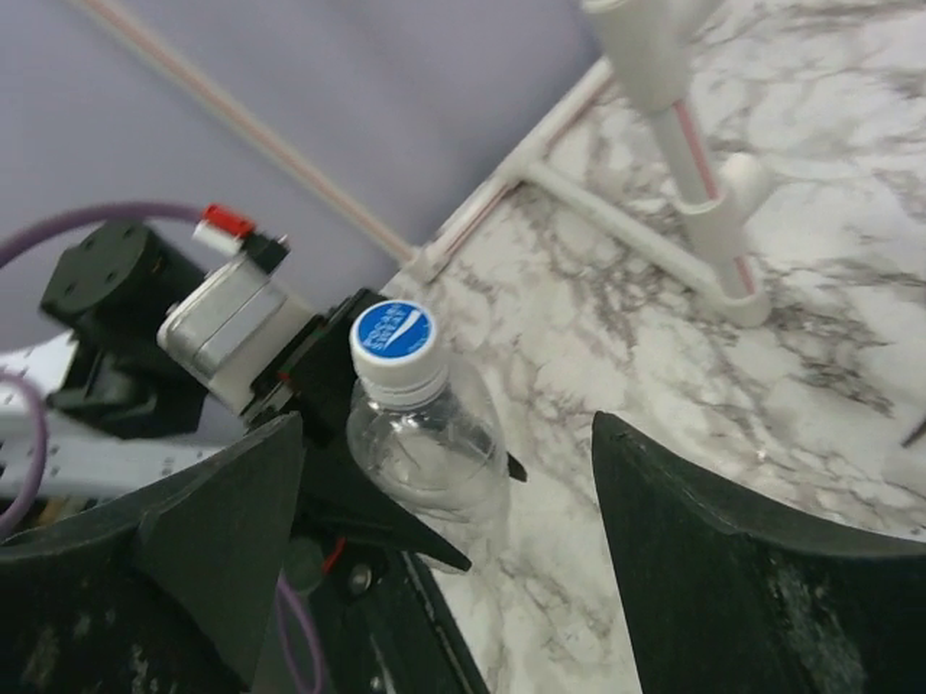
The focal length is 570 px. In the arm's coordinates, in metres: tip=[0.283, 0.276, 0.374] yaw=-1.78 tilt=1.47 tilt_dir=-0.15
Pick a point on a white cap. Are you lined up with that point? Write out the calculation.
White cap: at (397, 346)
Going straight down, the gripper lands at: (737, 606)
Error right in the picture ≈ -0.024 m
Error up in the picture ≈ 0.037 m
Picture right, in the arm's axes = (cos(yaw), sin(yaw)) = (cos(-1.78), sin(-1.78)) = (-0.208, -0.978)
Picture up, in the arm's axes = (-sin(yaw), cos(yaw)) = (0.978, -0.208)
Move = error right × picture right + error up × picture up = -0.024 × (-0.208, -0.978) + 0.037 × (0.978, -0.208) = (0.041, 0.016) m
Goal = tip + move = (0.283, 0.276) + (0.041, 0.016) = (0.324, 0.292) m
Distance to move = √(0.041² + 0.016²) = 0.044 m
Lined up (within 0.02 m)? 0.044 ≥ 0.02, so no
